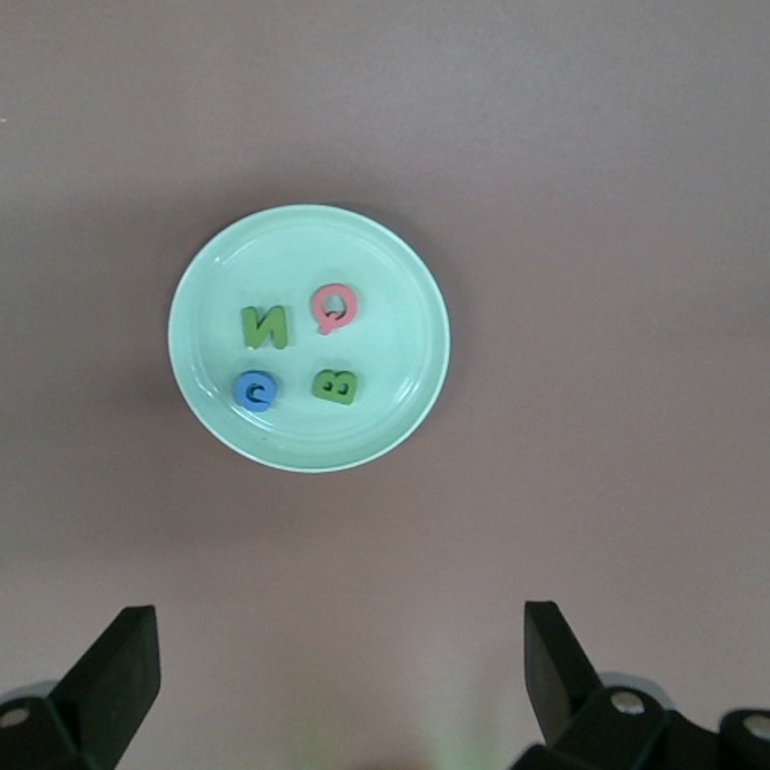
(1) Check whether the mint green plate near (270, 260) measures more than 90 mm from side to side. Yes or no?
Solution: yes
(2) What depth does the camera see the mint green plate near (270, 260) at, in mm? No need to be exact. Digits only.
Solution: 437
